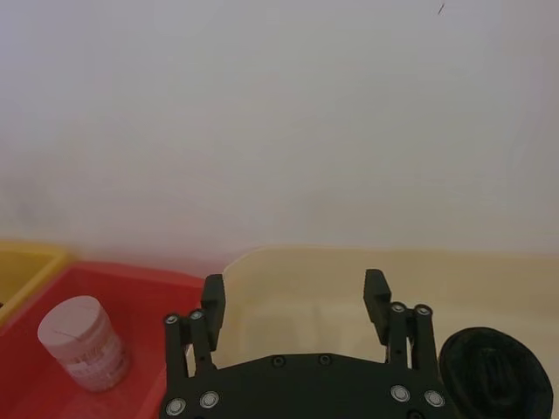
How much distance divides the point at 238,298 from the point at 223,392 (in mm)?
252

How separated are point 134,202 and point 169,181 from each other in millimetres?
56

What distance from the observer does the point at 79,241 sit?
1.355ft

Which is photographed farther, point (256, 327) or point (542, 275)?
point (256, 327)

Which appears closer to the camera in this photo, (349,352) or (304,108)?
(304,108)

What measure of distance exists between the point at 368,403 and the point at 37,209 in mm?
434

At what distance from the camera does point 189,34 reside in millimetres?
238

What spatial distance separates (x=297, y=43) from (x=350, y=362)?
196mm

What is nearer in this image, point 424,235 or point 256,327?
point 424,235

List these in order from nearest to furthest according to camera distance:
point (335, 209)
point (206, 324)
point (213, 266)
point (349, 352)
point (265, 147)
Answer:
point (206, 324) < point (265, 147) < point (335, 209) < point (349, 352) < point (213, 266)

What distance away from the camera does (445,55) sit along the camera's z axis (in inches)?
8.25

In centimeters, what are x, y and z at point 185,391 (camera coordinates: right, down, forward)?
(-2.9, 5.6, 10.4)

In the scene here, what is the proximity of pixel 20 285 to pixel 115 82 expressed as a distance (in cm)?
32.0

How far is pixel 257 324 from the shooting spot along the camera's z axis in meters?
0.367

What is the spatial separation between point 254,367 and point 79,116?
0.293 meters

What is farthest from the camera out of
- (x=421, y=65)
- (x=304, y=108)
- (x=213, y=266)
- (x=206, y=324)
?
(x=213, y=266)

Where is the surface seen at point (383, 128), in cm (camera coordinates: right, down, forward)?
(7.5, -5.9, 25.0)

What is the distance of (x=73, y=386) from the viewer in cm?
32.5

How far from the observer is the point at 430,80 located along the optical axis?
221mm

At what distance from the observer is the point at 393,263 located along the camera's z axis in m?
0.330

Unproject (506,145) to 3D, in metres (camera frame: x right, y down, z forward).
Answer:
(0.156, -0.045, 0.236)

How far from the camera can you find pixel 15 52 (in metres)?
0.279

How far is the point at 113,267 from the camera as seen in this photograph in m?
0.361
